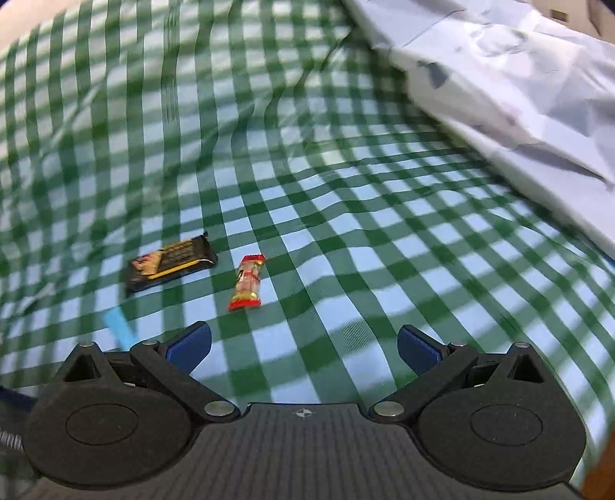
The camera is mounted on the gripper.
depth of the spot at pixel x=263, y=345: 23.0 centimetres
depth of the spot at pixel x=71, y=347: 22.8 centimetres
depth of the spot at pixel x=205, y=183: 41.1 centimetres
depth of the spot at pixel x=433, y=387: 6.4 centimetres
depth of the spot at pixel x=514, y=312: 22.5 centimetres
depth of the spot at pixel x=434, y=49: 40.3 centimetres
